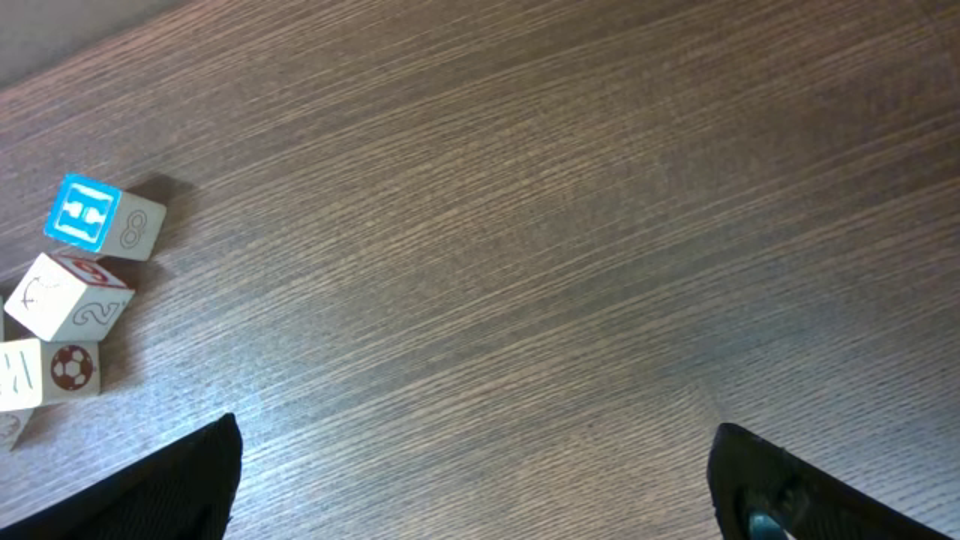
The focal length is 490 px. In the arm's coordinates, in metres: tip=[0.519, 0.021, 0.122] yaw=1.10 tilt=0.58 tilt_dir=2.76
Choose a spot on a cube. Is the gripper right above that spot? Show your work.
Cube: pixel (105, 219)
Going straight down, the gripper lands at: (492, 386)
Gap right in the picture: about -0.172 m
Gap up in the picture: about 0.073 m
Picture right, in the arm's axes = (cos(yaw), sin(yaw)) = (cos(1.10), sin(1.10)) = (0.454, 0.891)
Picture up, in the arm's axes = (-sin(yaw), cos(yaw)) = (-0.891, 0.454)
Move = gap right * picture right + gap up * picture up = -0.172 * (0.454, 0.891) + 0.073 * (-0.891, 0.454) = (-0.143, -0.120) m
Goal = tip + move = (0.519, 0.021) + (-0.143, -0.120) = (0.376, -0.099) m
Length of the move = sqrt((-0.143)^2 + (-0.120)^2) = 0.187 m
Lined up (within 0.02 m)? 0.187 >= 0.02, so no
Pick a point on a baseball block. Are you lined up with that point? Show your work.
Baseball block: pixel (48, 369)
Going straight down, the gripper lands at: (492, 386)
Gap right in the picture: about -0.195 m
Gap up in the picture: about 0.006 m
Picture right, in the arm's axes = (cos(yaw), sin(yaw)) = (cos(1.10), sin(1.10)) = (0.454, 0.891)
Picture up, in the arm's axes = (-sin(yaw), cos(yaw)) = (-0.891, 0.454)
Move = gap right * picture right + gap up * picture up = -0.195 * (0.454, 0.891) + 0.006 * (-0.891, 0.454) = (-0.094, -0.171) m
Goal = tip + move = (0.519, 0.021) + (-0.094, -0.171) = (0.425, -0.150) m
Length of the move = sqrt((-0.094)^2 + (-0.171)^2) = 0.195 m
Lined up (within 0.02 m)? 0.195 >= 0.02, so no
